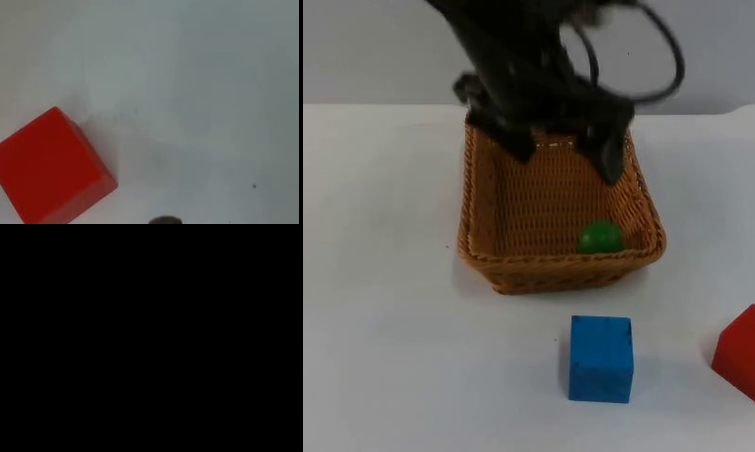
From the lens, the red cube at (50,167) is about 33.0 cm away.
The point at (94,218) sits 37.0 cm from the camera.
The image puts the point at (49,77) at a depth of 39.9 cm.
The scene depth at the point at (205,56) is 38.9 cm.
The distance between the lens and the point at (183,174) is 37.0 cm.
The camera sees the point at (50,20) at a depth of 41.0 cm.
